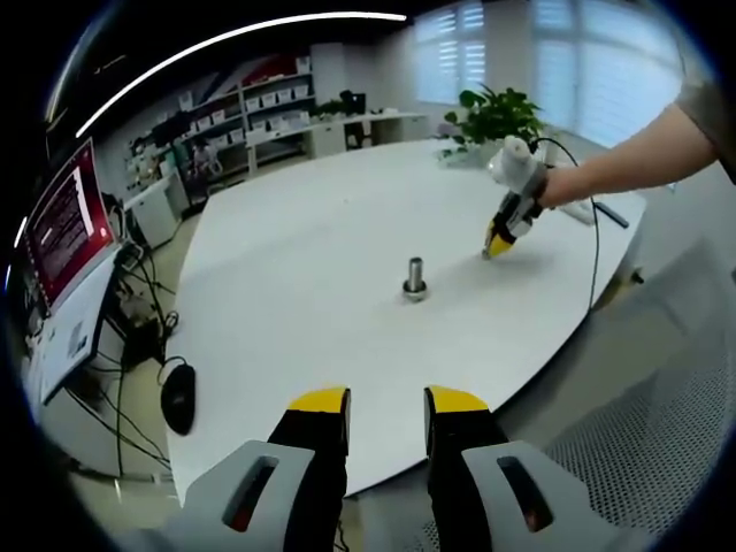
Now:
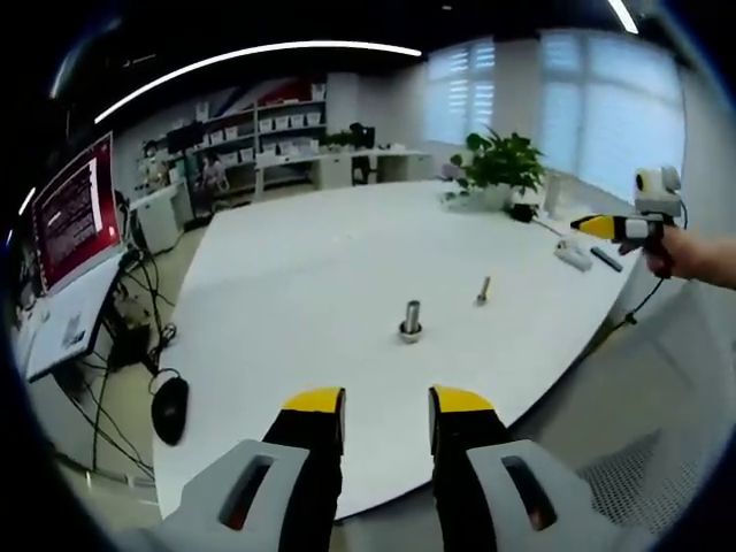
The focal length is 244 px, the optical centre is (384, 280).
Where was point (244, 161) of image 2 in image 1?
[234, 142]
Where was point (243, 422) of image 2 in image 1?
[251, 404]
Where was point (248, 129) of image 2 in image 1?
[236, 110]
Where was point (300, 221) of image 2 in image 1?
[295, 191]
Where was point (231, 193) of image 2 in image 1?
[225, 175]
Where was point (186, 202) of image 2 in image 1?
[181, 192]
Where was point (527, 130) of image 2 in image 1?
[522, 87]
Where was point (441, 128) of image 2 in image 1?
[433, 88]
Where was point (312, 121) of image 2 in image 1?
[299, 94]
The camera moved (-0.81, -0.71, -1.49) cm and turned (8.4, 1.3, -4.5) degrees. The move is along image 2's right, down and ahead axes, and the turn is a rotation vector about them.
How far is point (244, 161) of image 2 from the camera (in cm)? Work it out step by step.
In image 1: (234, 142)
Lens distortion: too large to triangulate
Depth ≈ 412.7 cm
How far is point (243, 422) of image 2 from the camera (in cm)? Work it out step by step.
In image 1: (251, 404)
Lens distortion: too large to triangulate
Depth ≈ 24.1 cm
